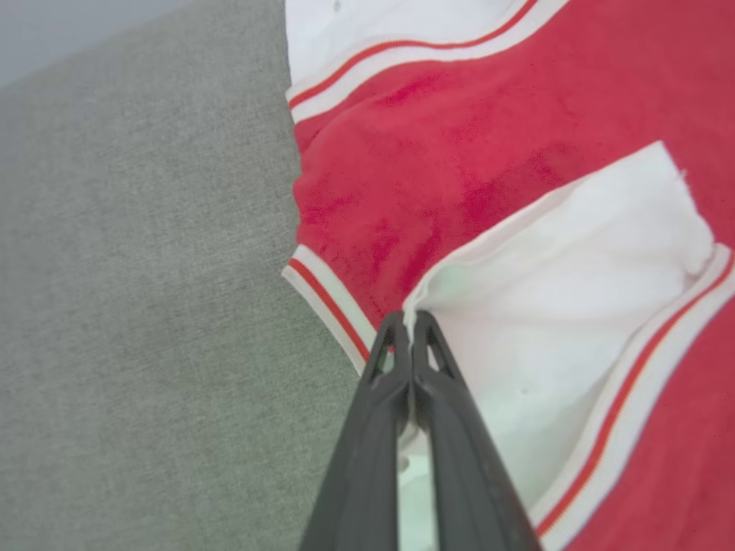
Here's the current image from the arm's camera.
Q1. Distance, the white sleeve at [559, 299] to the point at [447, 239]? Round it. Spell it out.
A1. Five centimetres

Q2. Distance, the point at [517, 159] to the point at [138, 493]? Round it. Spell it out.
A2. Twenty-four centimetres

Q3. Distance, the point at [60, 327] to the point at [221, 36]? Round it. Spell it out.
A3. Eighteen centimetres

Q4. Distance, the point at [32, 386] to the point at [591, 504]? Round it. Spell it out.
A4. Twenty-seven centimetres

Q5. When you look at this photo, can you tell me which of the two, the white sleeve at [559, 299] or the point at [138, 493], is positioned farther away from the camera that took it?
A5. The point at [138, 493]

